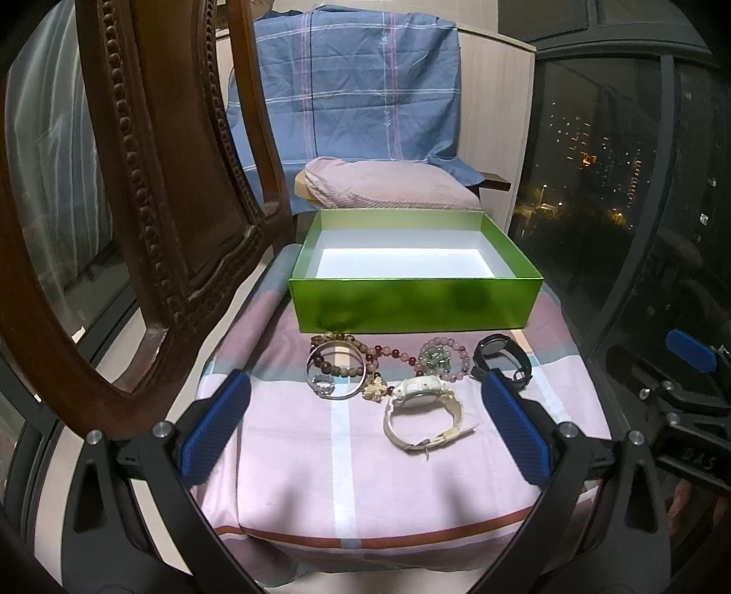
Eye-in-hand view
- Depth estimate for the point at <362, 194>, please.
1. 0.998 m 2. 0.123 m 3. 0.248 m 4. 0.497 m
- 4. 0.497 m
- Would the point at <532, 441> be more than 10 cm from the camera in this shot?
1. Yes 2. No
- 2. No
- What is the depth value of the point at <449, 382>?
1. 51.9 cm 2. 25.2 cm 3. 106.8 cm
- 2. 25.2 cm
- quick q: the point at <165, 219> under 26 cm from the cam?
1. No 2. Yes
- 2. Yes
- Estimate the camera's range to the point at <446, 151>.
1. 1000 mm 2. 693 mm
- 1. 1000 mm
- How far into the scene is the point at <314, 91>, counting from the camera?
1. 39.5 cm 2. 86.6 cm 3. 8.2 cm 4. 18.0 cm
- 2. 86.6 cm
